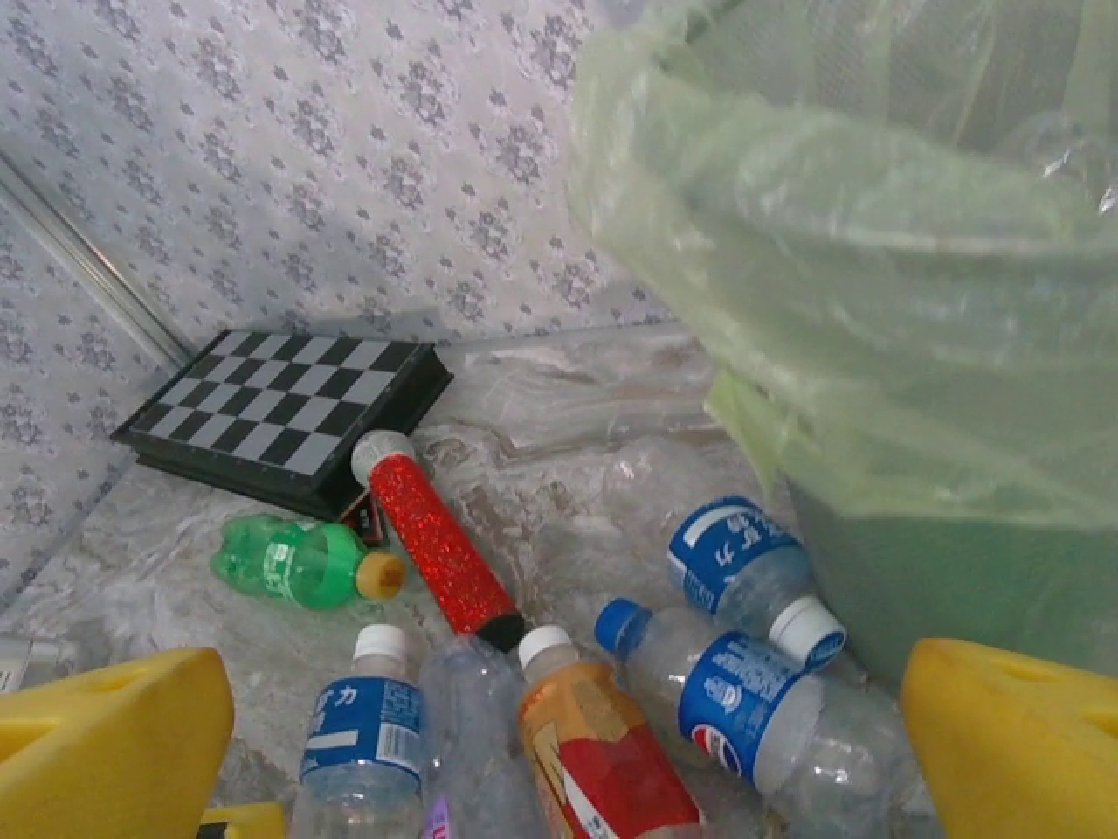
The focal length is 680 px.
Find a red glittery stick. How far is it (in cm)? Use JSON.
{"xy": [472, 595], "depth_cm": 41.4}
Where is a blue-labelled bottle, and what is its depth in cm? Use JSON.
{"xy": [743, 568], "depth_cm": 33.4}
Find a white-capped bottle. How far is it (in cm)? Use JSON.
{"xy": [362, 755], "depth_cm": 33.9}
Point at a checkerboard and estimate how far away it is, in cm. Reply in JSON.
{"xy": [262, 420], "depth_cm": 63.9}
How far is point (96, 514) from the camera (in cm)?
70.6
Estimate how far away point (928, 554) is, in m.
0.20
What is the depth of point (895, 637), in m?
0.27
